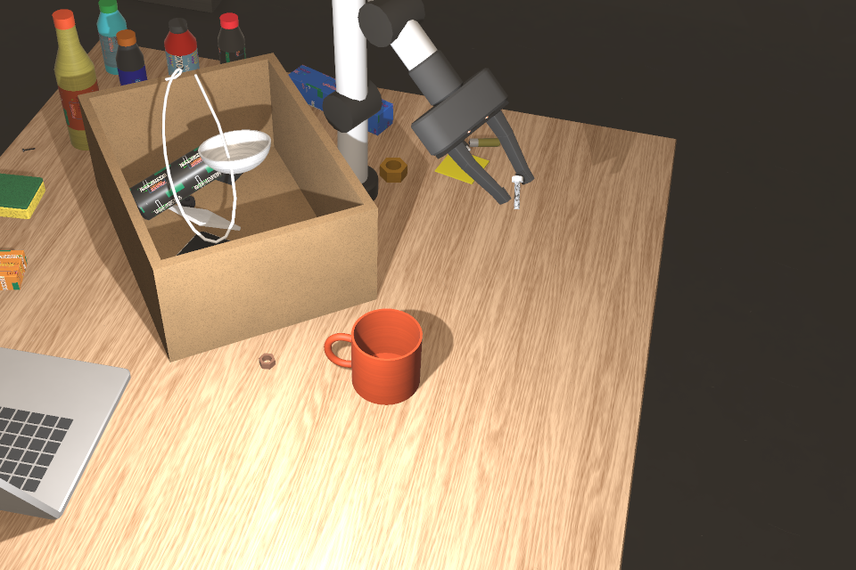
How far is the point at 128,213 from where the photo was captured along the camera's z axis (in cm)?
142.6

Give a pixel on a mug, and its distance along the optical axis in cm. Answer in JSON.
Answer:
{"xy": [382, 343], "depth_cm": 148.1}

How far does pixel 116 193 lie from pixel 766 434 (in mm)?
1439

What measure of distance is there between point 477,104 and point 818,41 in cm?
230.8

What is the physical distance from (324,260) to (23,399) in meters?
0.42

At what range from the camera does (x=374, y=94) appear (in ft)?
5.28

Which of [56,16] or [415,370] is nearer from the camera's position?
[415,370]

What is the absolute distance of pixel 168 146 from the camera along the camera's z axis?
1.72m

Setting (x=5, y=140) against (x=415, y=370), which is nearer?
(x=415, y=370)

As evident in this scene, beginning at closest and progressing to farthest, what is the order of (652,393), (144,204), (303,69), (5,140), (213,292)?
(213,292)
(144,204)
(303,69)
(652,393)
(5,140)

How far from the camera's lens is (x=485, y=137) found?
73.05 inches

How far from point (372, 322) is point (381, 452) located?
0.570ft

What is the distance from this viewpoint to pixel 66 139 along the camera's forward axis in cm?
180.6

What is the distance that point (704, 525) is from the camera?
2.12 metres

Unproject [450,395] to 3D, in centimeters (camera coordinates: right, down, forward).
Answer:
(3.0, 14.5, 145.1)

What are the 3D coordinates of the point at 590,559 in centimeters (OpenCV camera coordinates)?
(18.9, 31.9, 128.3)

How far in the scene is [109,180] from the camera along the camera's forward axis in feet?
5.02

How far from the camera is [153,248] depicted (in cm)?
138.1
